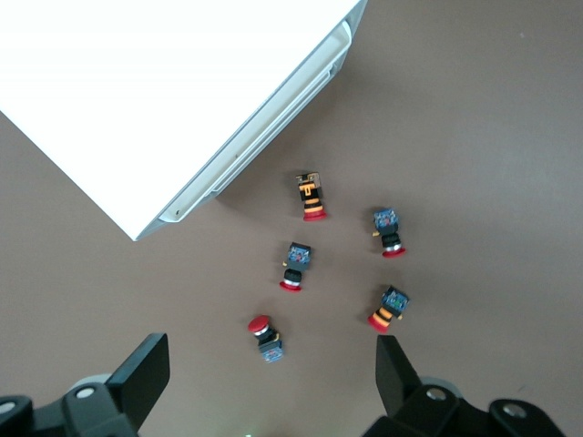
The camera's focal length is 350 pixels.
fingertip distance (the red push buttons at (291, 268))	420 mm
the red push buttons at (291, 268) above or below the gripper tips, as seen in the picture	above
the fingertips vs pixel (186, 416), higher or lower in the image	higher
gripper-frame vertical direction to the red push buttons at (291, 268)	down
